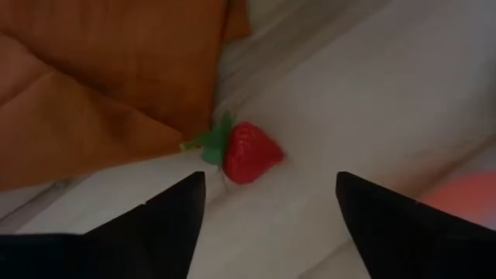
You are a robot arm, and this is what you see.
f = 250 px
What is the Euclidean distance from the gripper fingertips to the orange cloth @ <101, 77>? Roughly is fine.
That's about 10 centimetres.
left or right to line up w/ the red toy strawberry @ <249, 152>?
Should be left.
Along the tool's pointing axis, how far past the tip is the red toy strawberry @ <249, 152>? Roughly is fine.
2 centimetres more.
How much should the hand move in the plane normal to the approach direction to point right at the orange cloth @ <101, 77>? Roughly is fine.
You'd move 9 centimetres to the left and 4 centimetres up.
